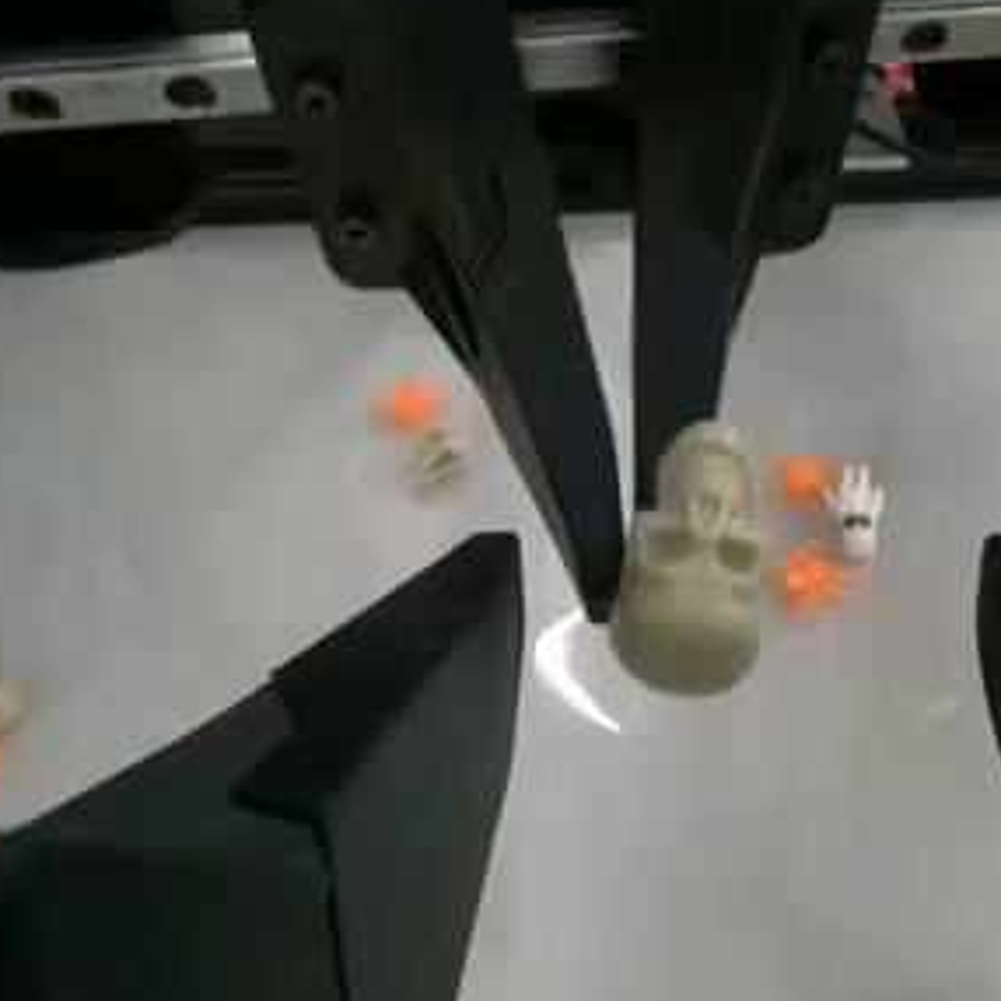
Can you tell whether the white skeleton @ column 694, row 572 is broader than 3 centimetres? (Y/N)
N
How far back from the lens is the white skeleton @ column 694, row 572?
10.5 centimetres
How far away does the orange spider @ column 810, row 575 sit from the point where this was shot?
37.4 centimetres
